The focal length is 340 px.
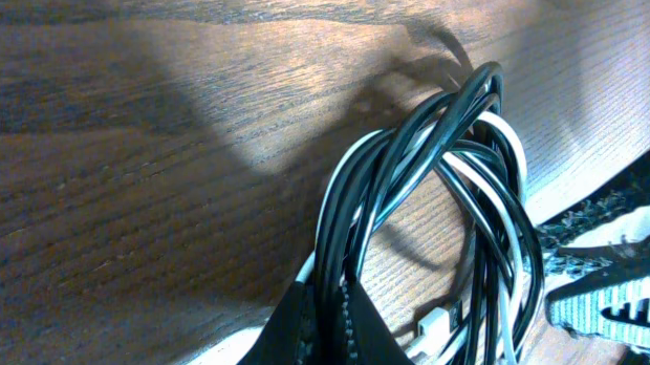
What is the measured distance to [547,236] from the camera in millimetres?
132

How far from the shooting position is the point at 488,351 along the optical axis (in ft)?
0.450

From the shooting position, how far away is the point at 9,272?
0.205ft

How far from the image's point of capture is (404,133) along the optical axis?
0.097 metres

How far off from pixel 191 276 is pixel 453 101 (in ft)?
0.283

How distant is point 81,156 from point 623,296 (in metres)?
0.149

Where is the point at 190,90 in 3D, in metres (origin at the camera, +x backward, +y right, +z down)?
(-0.074, -0.029, -0.020)

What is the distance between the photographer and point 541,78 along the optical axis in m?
0.158

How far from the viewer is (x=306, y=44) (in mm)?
87

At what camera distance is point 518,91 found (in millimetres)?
149

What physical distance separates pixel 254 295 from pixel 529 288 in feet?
0.373

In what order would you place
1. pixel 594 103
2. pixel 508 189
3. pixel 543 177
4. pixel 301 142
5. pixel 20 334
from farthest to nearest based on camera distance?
1. pixel 594 103
2. pixel 543 177
3. pixel 508 189
4. pixel 301 142
5. pixel 20 334

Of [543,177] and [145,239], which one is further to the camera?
[543,177]

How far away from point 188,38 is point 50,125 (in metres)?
0.031

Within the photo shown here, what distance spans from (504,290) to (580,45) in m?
0.135

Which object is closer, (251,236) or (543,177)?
(251,236)

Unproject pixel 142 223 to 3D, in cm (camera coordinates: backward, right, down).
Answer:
(-7.4, -4.0, 0.9)

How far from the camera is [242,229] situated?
0.286 ft

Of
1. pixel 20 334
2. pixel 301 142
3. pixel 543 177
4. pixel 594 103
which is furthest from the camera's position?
pixel 594 103

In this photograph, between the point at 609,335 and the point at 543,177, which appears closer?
the point at 609,335

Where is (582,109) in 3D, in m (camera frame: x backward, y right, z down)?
(-0.190, 0.146, -0.041)

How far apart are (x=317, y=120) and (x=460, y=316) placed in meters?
0.110

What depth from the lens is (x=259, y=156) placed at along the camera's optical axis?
8.6 cm
